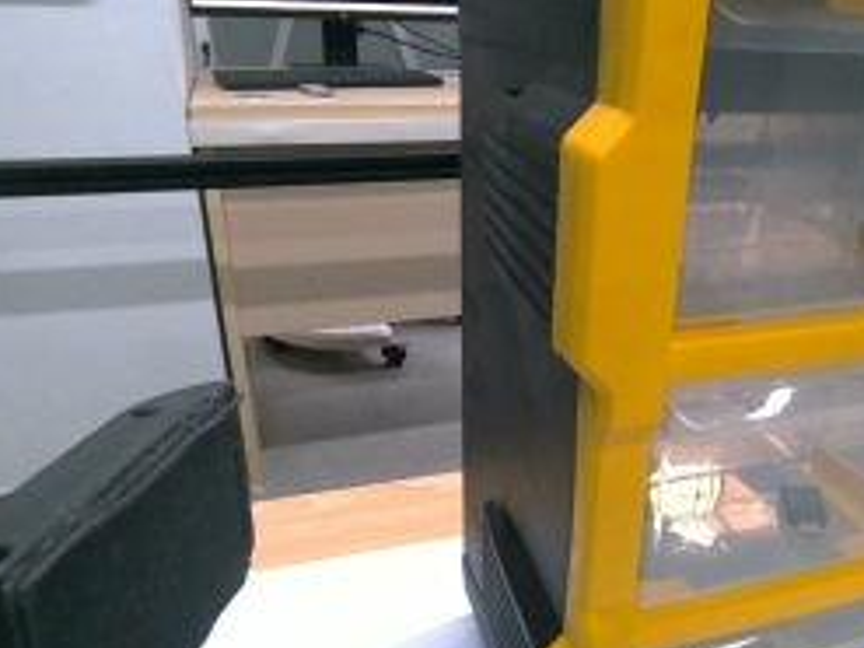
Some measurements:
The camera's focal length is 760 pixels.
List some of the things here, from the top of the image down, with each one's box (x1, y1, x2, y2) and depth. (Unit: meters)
black keyboard: [213, 67, 444, 91], 1.366 m
wooden desk: [189, 74, 462, 483], 1.352 m
wooden desk: [252, 473, 462, 571], 0.503 m

